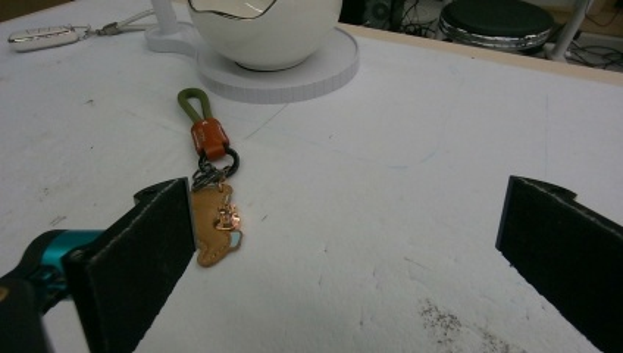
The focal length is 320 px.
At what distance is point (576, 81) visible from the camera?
0.296 meters

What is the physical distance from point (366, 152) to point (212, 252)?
0.126 meters

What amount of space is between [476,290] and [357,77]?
0.221 m

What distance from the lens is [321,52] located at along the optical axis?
320mm

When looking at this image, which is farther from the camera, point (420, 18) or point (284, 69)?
point (420, 18)

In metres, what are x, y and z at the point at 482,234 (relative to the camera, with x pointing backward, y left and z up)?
(-0.181, -0.098, -0.033)

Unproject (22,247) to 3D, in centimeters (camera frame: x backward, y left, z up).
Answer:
(-18.1, 16.5, -4.1)

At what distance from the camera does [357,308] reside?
0.503 ft

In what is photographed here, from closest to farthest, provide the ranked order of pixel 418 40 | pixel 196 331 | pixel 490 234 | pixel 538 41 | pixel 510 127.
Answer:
pixel 196 331 < pixel 490 234 < pixel 510 127 < pixel 418 40 < pixel 538 41

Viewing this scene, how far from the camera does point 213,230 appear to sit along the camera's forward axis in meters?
0.182

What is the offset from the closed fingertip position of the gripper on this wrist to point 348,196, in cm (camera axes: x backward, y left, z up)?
(-9.1, -1.5, -0.6)

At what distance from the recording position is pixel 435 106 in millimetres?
273

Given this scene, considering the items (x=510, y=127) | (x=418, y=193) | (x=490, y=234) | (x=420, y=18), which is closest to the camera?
(x=490, y=234)

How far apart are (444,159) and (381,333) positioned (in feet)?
0.431

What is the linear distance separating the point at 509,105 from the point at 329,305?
0.765 feet

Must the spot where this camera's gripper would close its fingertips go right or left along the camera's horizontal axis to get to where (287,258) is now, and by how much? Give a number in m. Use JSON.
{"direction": "left", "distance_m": 0.022}

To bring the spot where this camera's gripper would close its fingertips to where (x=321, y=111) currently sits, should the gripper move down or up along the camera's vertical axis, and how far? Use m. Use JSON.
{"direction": "up", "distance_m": 0.061}

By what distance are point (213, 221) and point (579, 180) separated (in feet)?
0.774

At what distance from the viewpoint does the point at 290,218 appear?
0.192 metres

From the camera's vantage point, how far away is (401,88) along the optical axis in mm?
294

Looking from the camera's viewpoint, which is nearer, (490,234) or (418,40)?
(490,234)

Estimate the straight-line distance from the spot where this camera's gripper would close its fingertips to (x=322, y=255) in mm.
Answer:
72

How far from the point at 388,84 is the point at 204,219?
0.209m

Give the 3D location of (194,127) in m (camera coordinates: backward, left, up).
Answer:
(-0.240, 0.088, 0.037)

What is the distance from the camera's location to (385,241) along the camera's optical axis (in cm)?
17.9

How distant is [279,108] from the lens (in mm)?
276
